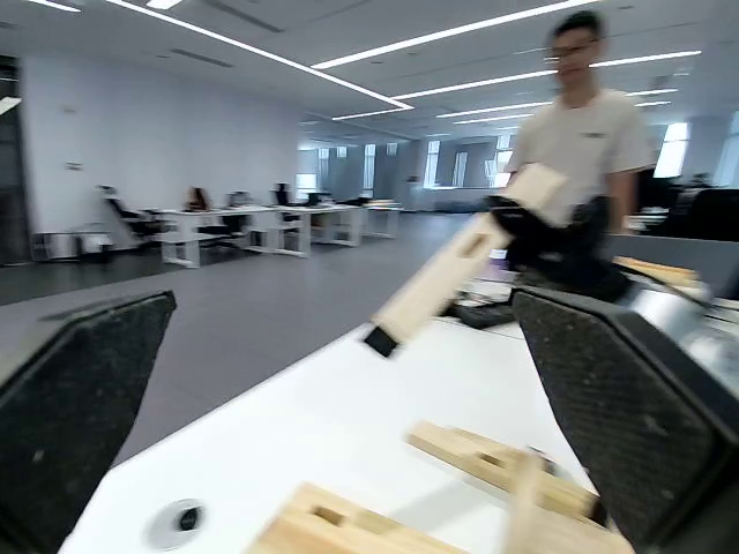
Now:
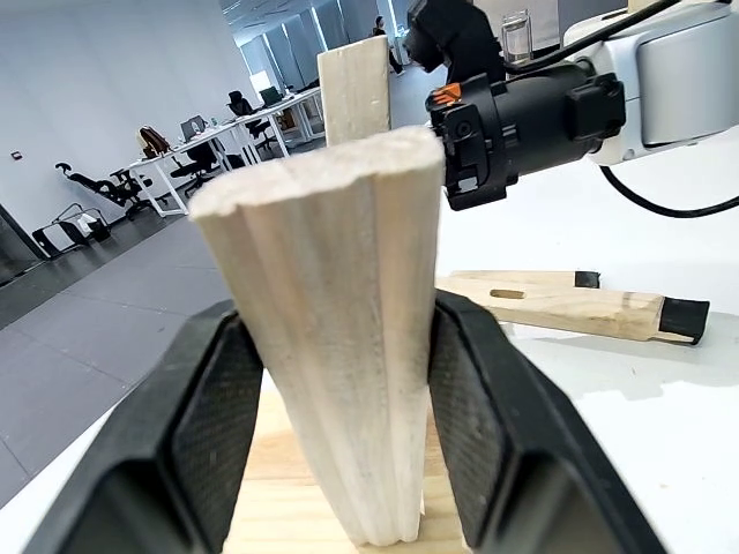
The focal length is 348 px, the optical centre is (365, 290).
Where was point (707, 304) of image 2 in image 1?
hidden
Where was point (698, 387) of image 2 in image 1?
out of view
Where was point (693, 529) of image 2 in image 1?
out of view
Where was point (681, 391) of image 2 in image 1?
out of view
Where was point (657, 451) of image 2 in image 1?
out of view
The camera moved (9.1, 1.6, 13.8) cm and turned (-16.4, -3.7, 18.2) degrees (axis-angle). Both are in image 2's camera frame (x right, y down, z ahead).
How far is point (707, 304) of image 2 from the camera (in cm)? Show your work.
Match in image 1: hidden, so can't triangulate
Depth by eye ≈ 21.2 cm
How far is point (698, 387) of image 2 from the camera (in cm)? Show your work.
Match in image 1: out of view, so can't triangulate
Depth by eye ≈ 20.0 cm
